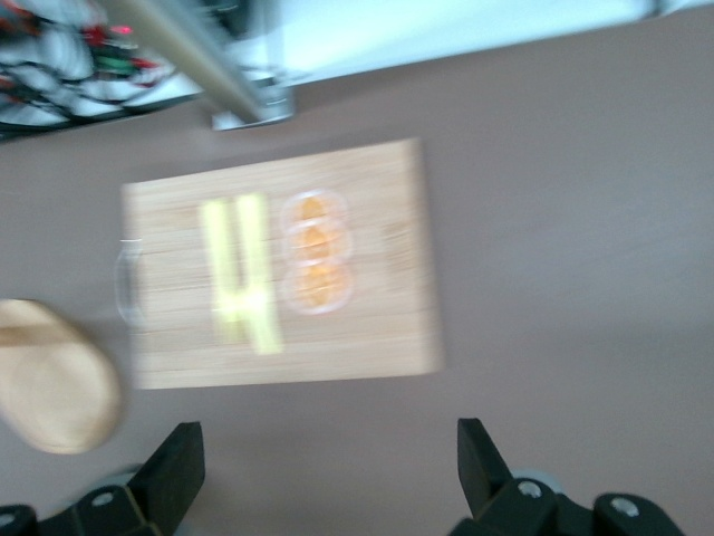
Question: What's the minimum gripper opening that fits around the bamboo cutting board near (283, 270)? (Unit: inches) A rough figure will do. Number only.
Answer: 9

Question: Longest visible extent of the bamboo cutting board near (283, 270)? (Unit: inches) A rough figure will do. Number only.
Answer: 13

